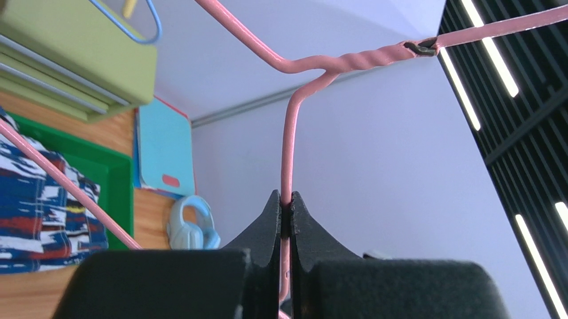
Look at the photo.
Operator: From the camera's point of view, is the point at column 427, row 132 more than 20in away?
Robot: yes
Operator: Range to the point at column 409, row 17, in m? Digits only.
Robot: 0.868
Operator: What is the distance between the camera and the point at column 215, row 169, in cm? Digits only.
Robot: 110.6
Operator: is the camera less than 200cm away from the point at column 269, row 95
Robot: yes
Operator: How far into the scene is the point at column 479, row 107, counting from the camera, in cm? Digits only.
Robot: 321.6
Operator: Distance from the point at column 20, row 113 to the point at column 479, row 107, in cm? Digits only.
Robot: 381.0
